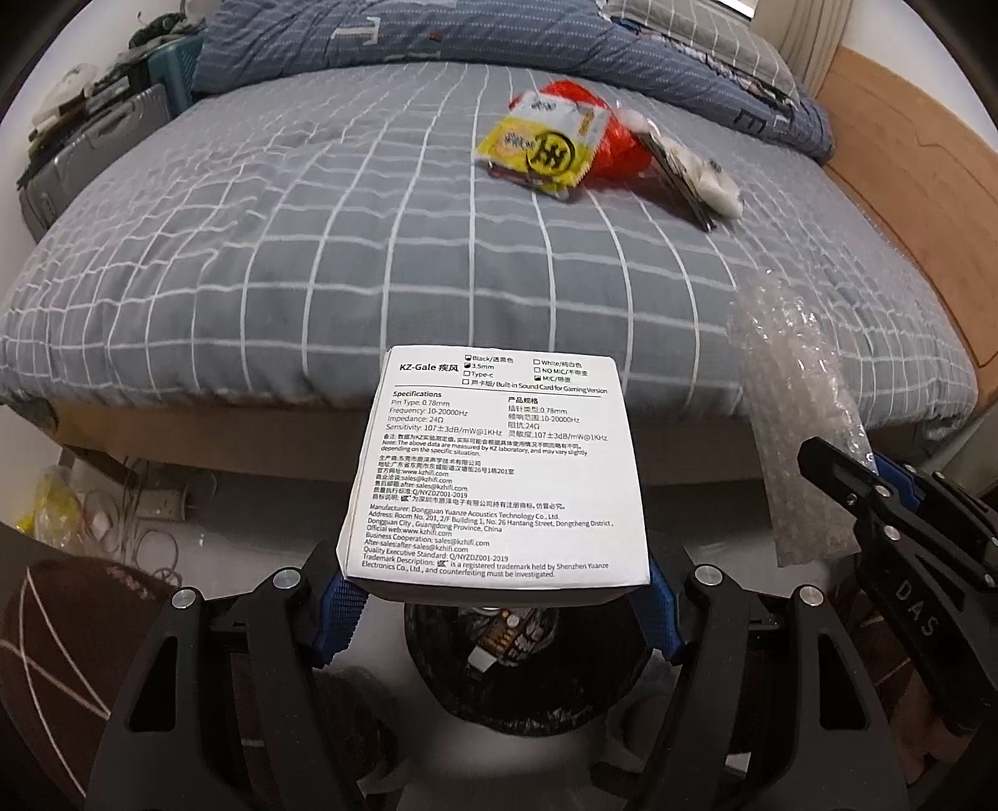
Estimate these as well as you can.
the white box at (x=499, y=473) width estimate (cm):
6.9
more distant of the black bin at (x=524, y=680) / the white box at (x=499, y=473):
black bin
